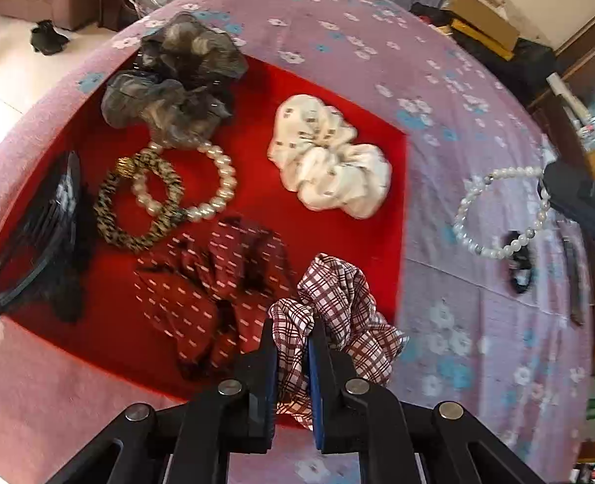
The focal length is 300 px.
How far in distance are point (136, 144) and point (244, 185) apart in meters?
0.081

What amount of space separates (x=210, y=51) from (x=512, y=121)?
64.0 centimetres

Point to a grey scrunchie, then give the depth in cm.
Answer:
(174,83), 16.2 cm

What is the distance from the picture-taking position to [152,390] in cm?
11.5

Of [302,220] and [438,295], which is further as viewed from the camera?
[438,295]

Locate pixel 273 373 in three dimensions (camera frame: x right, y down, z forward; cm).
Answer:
(-0.7, 3.9, 8.4)

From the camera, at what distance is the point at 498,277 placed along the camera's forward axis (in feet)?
0.931

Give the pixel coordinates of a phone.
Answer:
(575, 275)

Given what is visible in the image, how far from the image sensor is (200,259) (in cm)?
14.5

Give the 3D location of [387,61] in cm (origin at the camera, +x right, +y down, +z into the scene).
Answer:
(12.7, -25.4, 35.9)

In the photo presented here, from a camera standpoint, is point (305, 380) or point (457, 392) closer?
point (305, 380)

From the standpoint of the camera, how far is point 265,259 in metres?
0.162

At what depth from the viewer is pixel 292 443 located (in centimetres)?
15.3

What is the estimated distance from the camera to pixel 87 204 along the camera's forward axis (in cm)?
14.5

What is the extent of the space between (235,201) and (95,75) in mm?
172

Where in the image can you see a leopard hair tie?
(120, 211)

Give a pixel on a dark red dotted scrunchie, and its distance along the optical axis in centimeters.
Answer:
[209, 285], 14.1 centimeters

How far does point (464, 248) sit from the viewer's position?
273mm

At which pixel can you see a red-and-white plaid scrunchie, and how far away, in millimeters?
(341, 305), 113 millimeters

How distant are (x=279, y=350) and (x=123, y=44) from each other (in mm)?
293

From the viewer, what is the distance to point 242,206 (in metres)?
0.193

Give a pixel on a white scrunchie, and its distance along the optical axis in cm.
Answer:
(331, 157), 20.4 cm

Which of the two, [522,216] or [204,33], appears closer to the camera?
[204,33]
